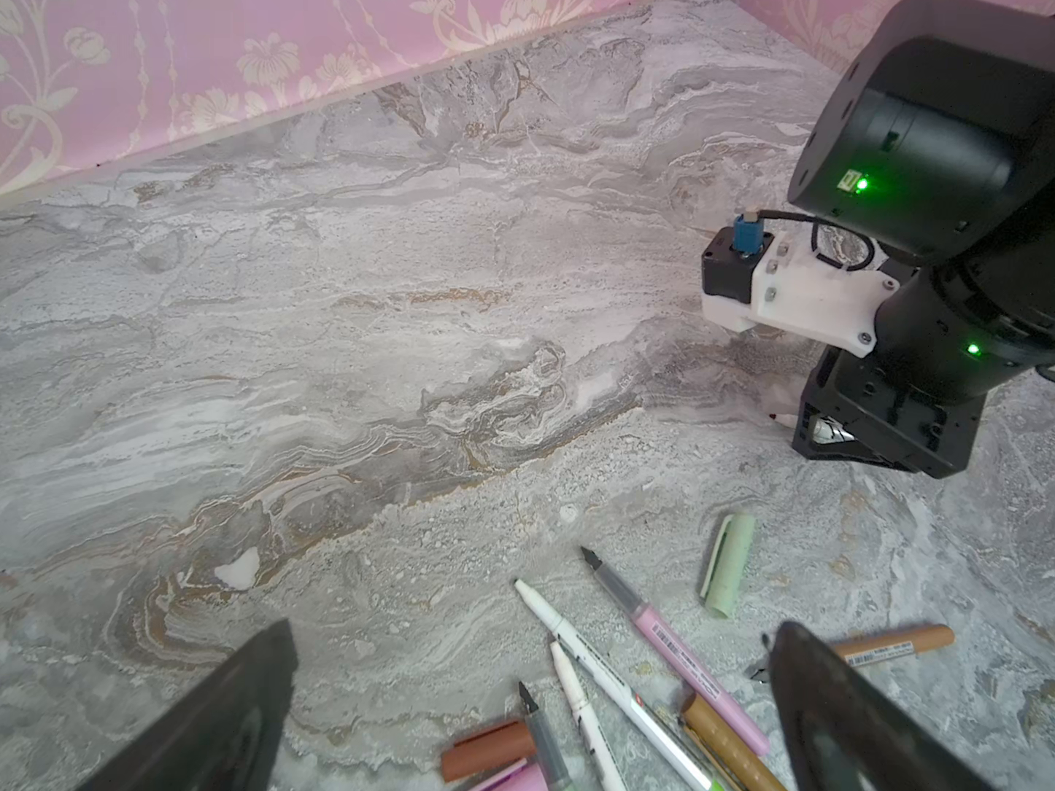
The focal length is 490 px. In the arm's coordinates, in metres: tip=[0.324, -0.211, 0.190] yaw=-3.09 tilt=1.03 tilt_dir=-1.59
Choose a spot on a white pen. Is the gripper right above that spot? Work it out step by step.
White pen: pixel (617, 689)
Spot straight below the gripper: (485, 681)
Gap right in the picture ≈ 0.064 m
Gap up in the picture ≈ -0.003 m
Picture right, in the arm's axes = (cos(yaw), sin(yaw)) = (cos(-3.09), sin(-3.09)) = (-0.999, -0.052)
Picture up, in the arm's axes = (-sin(yaw), cos(yaw)) = (0.052, -0.999)
Move = gap right * picture right + gap up * picture up = 0.064 * (-0.999, -0.052) + (-0.003) * (0.052, -0.999) = (-0.064, 0.000) m
Goal = tip + move = (0.324, -0.211) + (-0.064, 0.000) = (0.260, -0.211) m
Distance to move = sqrt((-0.064)^2 + 0.000^2) = 0.064 m
Lined up (within 0.02 m)? 0.064 >= 0.02, so no
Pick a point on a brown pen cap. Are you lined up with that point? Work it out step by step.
Brown pen cap: pixel (753, 780)
Spot straight below the gripper: (485, 681)
Gap right in the picture ≈ 0.125 m
Gap up in the picture ≈ -0.038 m
Picture right, in the arm's axes = (cos(yaw), sin(yaw)) = (cos(-3.09), sin(-3.09)) = (-0.999, -0.052)
Picture up, in the arm's axes = (-sin(yaw), cos(yaw)) = (0.052, -0.999)
Move = gap right * picture right + gap up * picture up = 0.125 * (-0.999, -0.052) + (-0.038) * (0.052, -0.999) = (-0.127, 0.031) m
Goal = tip + move = (0.324, -0.211) + (-0.127, 0.031) = (0.197, -0.180) m
Distance to move = sqrt((-0.127)^2 + 0.031^2) = 0.131 m
Lined up (within 0.02 m)? 0.131 >= 0.02, so no
